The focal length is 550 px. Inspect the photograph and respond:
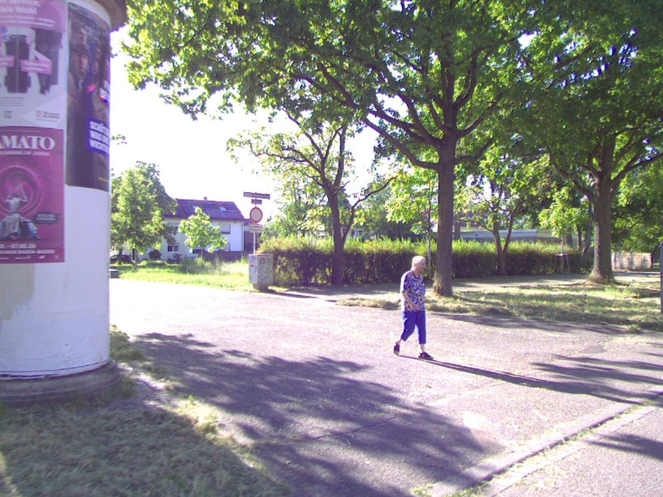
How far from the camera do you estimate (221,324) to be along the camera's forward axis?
1063 centimetres

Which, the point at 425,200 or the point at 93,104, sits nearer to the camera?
the point at 93,104

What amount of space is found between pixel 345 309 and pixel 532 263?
24876 millimetres

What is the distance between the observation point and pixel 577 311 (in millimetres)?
12984

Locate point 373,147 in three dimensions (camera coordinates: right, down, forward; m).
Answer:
(1.41, -3.33, 19.05)

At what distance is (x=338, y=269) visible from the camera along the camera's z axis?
22.9 meters

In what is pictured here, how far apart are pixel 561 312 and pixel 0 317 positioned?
1159cm

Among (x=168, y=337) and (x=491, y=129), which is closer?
(x=168, y=337)

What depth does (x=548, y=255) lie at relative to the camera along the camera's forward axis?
37160 millimetres

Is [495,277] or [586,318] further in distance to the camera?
[495,277]

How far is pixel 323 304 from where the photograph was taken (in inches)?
588

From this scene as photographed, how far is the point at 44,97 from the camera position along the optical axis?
4797 mm

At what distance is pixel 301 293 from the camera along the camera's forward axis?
58.1ft

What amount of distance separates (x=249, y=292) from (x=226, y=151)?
5.67 metres

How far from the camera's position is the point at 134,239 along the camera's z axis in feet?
131

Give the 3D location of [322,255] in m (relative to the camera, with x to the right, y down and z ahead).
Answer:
(-0.40, 0.29, 22.55)

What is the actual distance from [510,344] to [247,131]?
13786 mm

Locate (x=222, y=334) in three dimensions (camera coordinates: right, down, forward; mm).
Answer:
(-1873, 1422, 9251)

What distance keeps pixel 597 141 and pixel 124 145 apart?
18580 millimetres

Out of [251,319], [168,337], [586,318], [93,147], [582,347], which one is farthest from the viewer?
[586,318]

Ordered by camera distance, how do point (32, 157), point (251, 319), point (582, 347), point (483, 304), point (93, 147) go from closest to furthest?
point (32, 157) → point (93, 147) → point (582, 347) → point (251, 319) → point (483, 304)

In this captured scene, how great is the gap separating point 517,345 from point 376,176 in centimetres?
1429

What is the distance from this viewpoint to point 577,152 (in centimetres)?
2310
